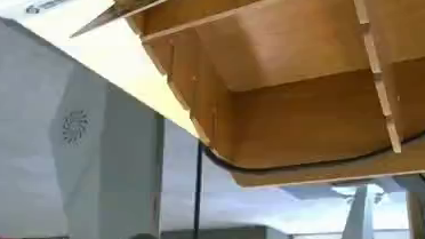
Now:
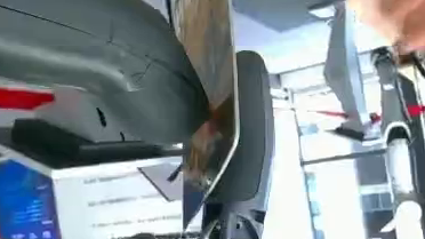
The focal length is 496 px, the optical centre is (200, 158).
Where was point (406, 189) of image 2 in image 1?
out of view
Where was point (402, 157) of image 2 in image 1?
out of view
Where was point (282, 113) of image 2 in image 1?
out of view
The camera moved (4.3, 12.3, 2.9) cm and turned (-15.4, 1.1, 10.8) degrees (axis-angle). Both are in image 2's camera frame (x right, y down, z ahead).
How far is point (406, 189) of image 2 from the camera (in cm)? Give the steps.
Match in image 1: out of view, so can't triangulate
Estimated depth ~ 173.5 cm
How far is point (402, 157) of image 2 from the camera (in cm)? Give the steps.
Match in image 1: out of view, so can't triangulate
Estimated depth ~ 173.4 cm
